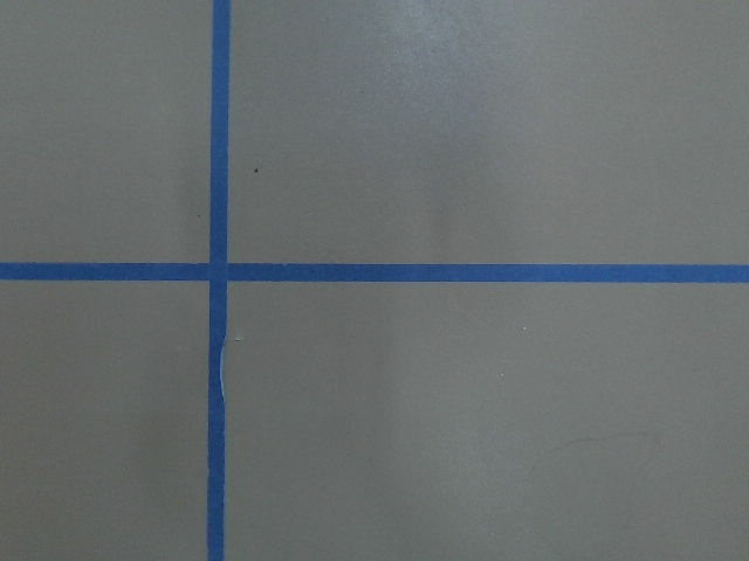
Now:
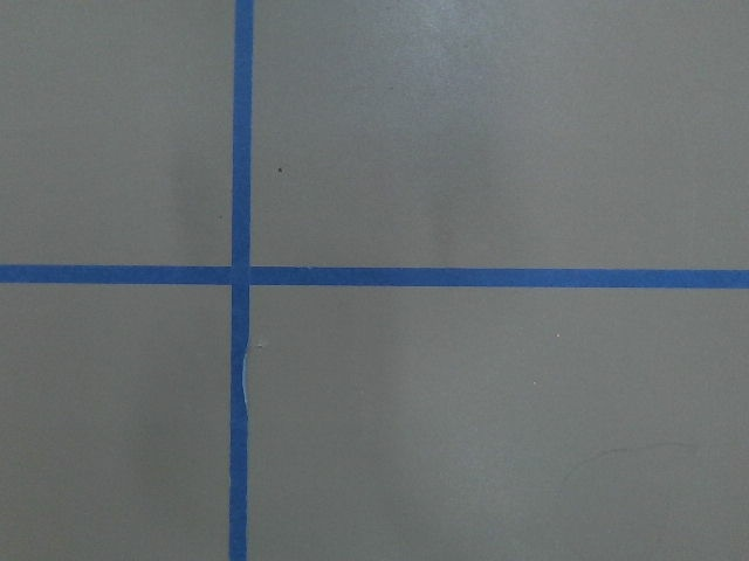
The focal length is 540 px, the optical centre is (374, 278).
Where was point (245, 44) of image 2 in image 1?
[222, 51]
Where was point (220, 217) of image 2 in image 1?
[199, 216]
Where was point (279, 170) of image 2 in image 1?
[255, 170]
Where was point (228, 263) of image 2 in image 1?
[206, 260]
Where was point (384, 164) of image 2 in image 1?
[356, 164]
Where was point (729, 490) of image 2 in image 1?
[693, 478]
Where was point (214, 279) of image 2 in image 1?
[193, 276]
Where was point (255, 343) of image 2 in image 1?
[233, 337]
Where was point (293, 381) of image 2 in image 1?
[269, 374]
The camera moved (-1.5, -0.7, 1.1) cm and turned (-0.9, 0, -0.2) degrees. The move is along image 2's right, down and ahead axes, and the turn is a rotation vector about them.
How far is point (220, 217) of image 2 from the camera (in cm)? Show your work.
In image 1: (199, 216)
Lens distortion: small
Corrected for the turn = (199, 216) rotated by (0.9, 0, 0.2) degrees = (199, 207)
Disparity in x = 199 - 220 = -21 px
Pixels from centre = 199 - 374 = -175 px
Depth = (focal length × move right - pixels from centre × move ahead) / disparity = (540 × (-1.5) - (-175) × 1.1) / (-21) = (-810 - (-192.5)) / (-21) = -617.5 / (-21) = 29.4 cm
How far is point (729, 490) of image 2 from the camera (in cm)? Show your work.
In image 1: (693, 478)
Lens distortion: small
Corrected for the turn = (693, 478) rotated by (0.9, 0, 0.2) degrees = (691, 470)
Disparity in x = 691 - 729 = -38 px
Pixels from centre = 691 - 374 = 317 px
Depth = (focal length × move right - pixels from centre × move ahead) / disparity = (540 × (-1.5) - 317 × 1.1) / (-38) = (-810 - 348.7) / (-38) = -1158.7 / (-38) = 30.5 cm
